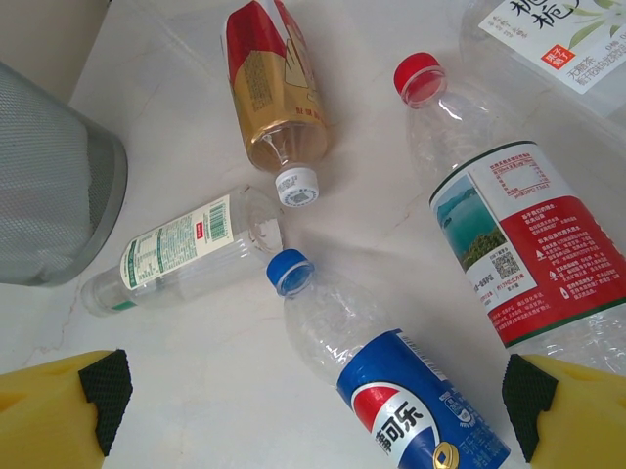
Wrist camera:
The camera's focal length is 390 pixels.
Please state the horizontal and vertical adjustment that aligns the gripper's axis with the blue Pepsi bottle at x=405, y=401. You'd move 4.3 cm right and 8.1 cm down.
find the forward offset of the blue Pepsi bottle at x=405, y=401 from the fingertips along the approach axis It's 5.9 cm.
